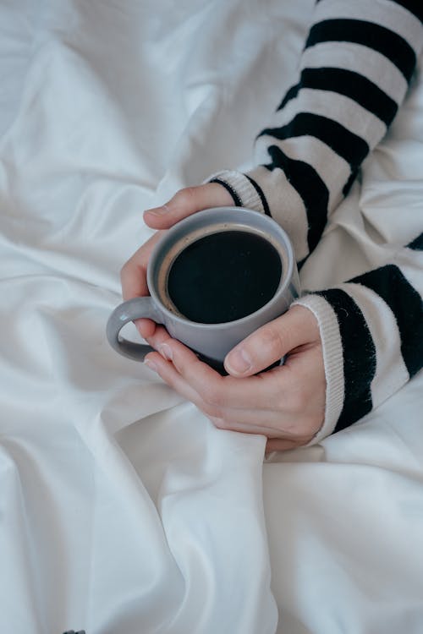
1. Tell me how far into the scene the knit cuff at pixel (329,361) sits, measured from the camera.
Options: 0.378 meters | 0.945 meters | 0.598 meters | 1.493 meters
0.598 meters
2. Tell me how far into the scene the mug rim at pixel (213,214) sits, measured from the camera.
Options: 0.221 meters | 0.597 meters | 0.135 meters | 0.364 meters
0.597 meters
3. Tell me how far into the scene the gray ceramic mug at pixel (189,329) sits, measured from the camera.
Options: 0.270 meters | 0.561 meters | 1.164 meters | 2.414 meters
0.561 meters
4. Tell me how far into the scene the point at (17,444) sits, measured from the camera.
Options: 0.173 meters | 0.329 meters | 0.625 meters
0.625 meters
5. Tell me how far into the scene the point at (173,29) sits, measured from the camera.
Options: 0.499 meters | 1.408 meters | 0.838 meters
0.838 meters
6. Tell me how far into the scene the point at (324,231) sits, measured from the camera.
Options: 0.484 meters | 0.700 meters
0.700 meters
